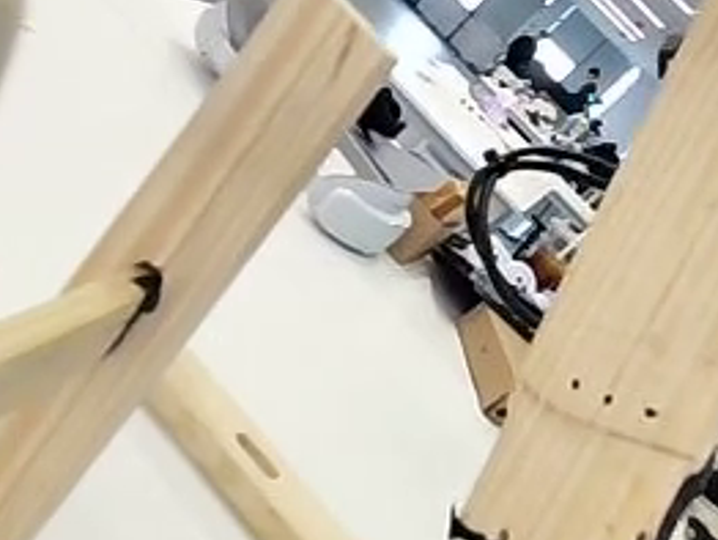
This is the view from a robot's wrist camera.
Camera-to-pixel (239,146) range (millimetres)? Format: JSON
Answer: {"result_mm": 215}
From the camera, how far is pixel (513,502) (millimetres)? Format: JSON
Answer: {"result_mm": 161}
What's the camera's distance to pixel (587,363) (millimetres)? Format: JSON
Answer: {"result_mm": 161}
